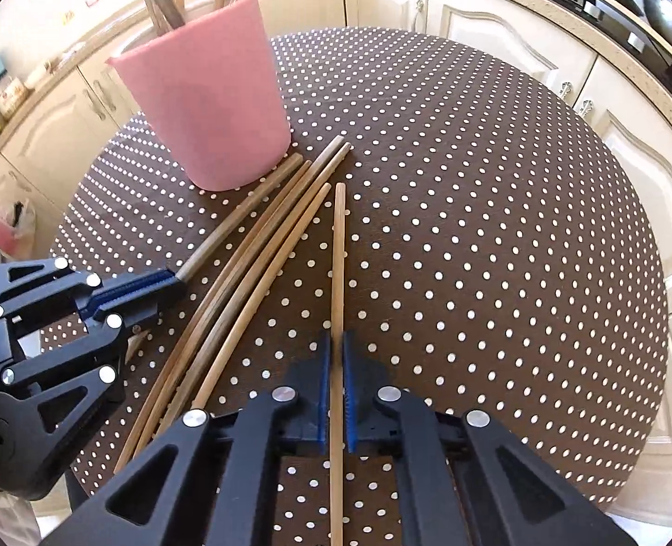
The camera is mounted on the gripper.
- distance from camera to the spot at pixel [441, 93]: 20.5cm.
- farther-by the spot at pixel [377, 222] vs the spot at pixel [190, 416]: 10.1cm.
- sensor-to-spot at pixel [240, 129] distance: 14.1cm.
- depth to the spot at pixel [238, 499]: 4.1cm.
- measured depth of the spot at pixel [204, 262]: 16.4cm.
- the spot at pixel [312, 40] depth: 25.7cm.
